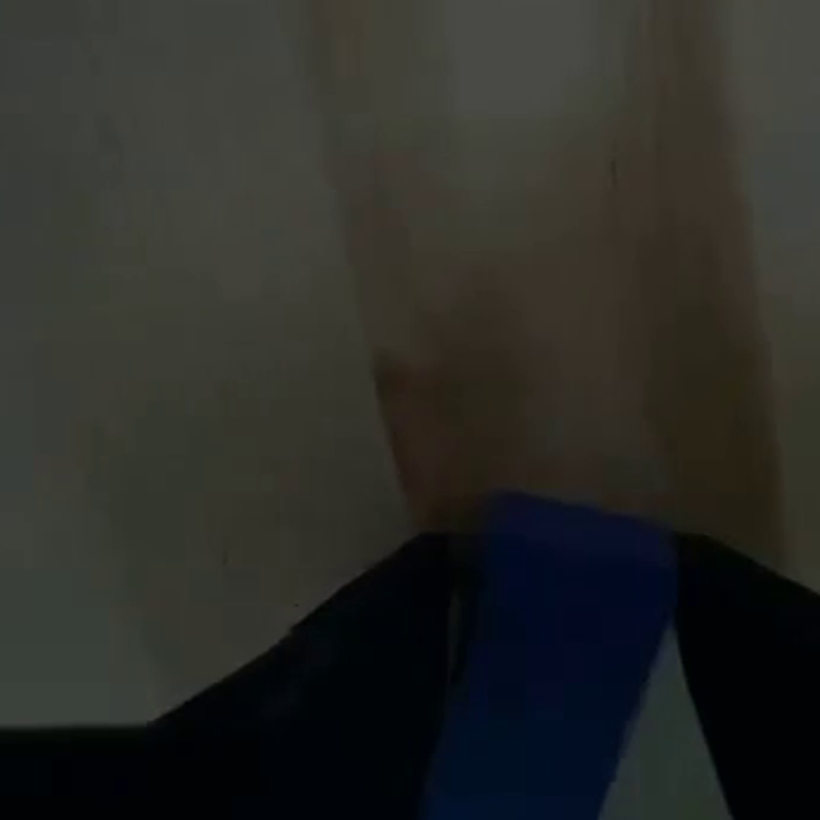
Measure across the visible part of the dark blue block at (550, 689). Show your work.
Real span ≈ 2.4 cm
Edge pixels: (459, 670), (638, 708)
Apparent span = √((638 − 459)² + (708 − 670)²) = 183 px
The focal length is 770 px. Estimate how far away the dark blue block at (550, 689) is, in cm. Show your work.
Distance from the camera = focal length × real span ÷ apparent span = 770 × 2.4 ÷ 183 = 10.1 cm
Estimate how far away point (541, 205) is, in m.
0.09
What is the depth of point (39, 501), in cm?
10.5
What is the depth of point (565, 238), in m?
0.09
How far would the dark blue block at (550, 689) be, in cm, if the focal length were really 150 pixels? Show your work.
Distance from the camera = focal length × real span ÷ apparent span = 150 × 2.4 ÷ 183 = 2.0 cm
